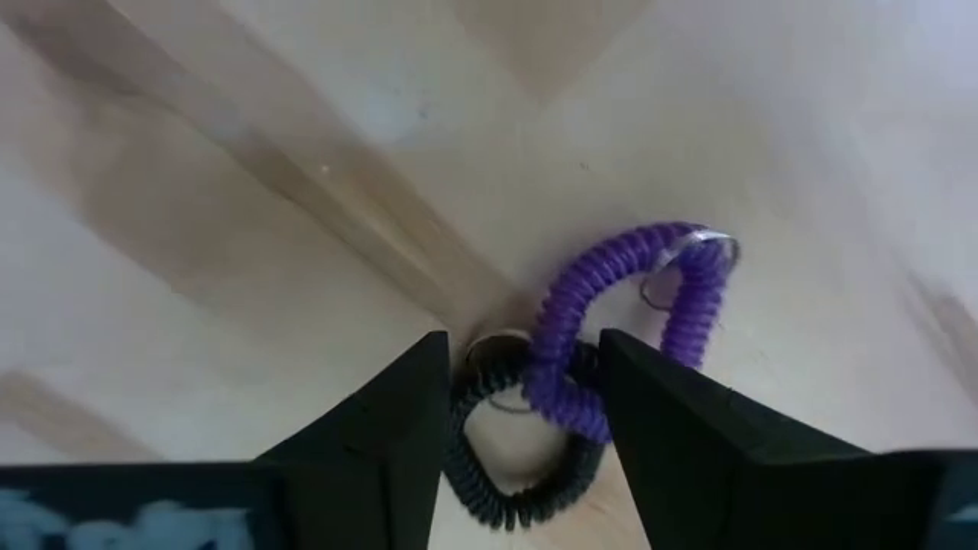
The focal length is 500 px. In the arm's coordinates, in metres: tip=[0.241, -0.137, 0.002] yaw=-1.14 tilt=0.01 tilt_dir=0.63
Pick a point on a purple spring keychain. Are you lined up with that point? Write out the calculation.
Purple spring keychain: at (630, 291)
Going straight down, the gripper lands at: (532, 340)
Offset right in the image ≈ 0.025 m
Offset up in the image ≈ 0.008 m
Image right, in the arm's axes = (cos(yaw), sin(yaw)) = (cos(-1.14), sin(-1.14)) = (0.418, -0.909)
Image up, in the arm's axes = (-sin(yaw), cos(yaw)) = (0.909, 0.418)
Move = offset right * image right + offset up * image up = 0.025 * (0.418, -0.909) + 0.008 * (0.909, 0.418) = (0.018, -0.019) m
New position = tip + move = (0.241, -0.137) + (0.018, -0.019) = (0.259, -0.156) m
Length of the move = sqrt(0.018^2 + (-0.019)^2) = 0.026 m
Lined up (within 0.02 m)? 0.026 >= 0.02, so no
